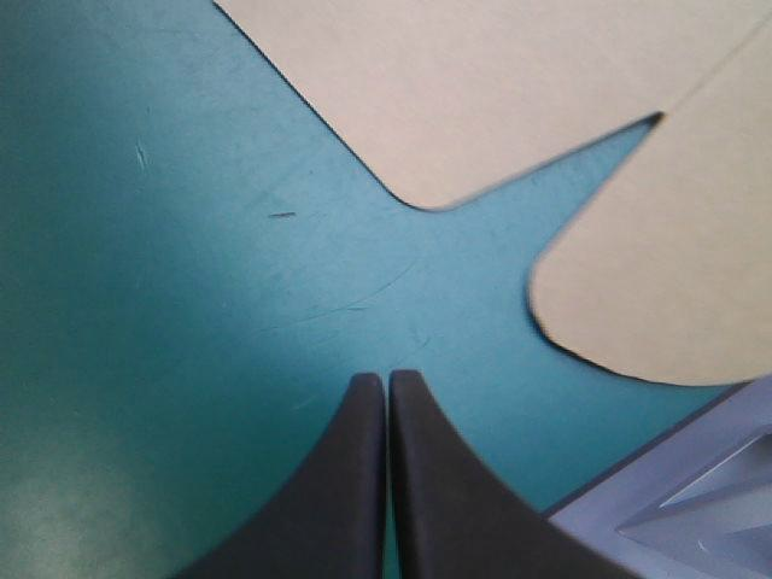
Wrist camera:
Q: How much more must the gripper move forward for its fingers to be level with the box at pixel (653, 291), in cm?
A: 9.2cm.
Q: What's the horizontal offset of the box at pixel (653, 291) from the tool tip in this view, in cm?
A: Close to 9.5cm to the right.
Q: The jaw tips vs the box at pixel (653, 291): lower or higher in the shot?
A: The jaw tips are lower in the shot.
